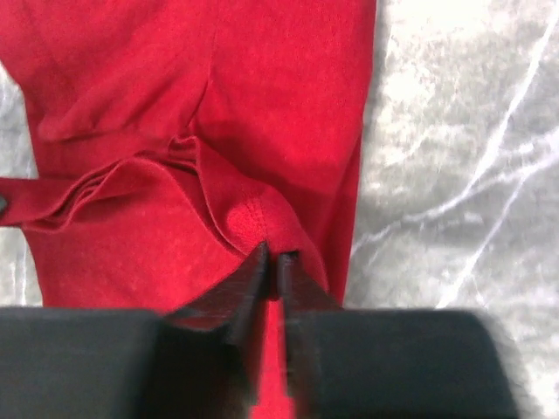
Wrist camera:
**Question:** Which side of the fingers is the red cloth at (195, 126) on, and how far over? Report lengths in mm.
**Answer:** 46 mm to the left

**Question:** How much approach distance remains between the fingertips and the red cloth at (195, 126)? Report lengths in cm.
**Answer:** 7.6 cm

